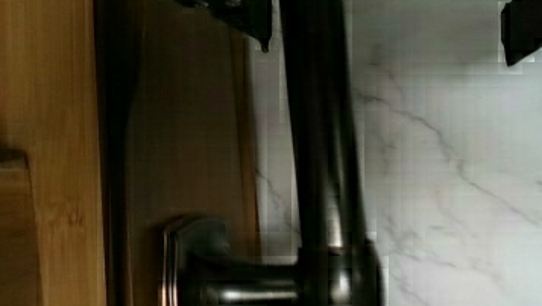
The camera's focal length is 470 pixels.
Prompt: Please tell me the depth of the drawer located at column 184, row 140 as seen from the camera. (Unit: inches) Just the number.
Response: 6.4

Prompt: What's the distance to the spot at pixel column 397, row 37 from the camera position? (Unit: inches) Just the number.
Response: 8.8

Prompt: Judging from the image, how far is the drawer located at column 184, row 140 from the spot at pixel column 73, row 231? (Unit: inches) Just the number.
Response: 2.2

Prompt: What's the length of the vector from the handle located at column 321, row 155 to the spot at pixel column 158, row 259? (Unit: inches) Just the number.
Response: 2.3

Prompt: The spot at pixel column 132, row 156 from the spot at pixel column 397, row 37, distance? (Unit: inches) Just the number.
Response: 5.8

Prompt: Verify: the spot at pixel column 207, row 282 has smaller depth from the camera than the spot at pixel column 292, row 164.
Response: Yes.

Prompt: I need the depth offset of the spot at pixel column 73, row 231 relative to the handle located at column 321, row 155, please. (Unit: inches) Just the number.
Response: -1.2

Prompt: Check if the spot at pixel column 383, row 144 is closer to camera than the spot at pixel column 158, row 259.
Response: No.

